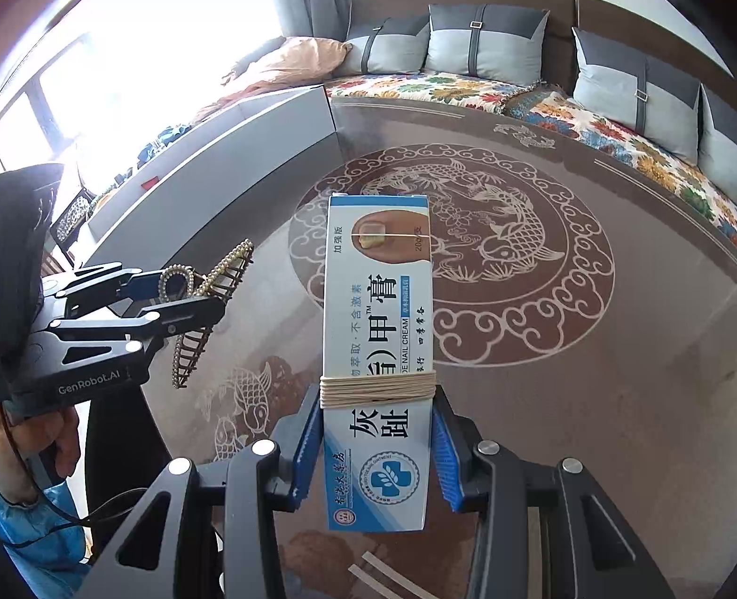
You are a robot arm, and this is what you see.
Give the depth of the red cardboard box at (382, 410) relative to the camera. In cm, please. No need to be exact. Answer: I'd need a view that shows the red cardboard box, and this one doesn't.
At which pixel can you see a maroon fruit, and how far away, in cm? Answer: I don't see a maroon fruit.
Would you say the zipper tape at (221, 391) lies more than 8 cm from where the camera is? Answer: I can't find the zipper tape in this picture.
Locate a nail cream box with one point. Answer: (379, 352)
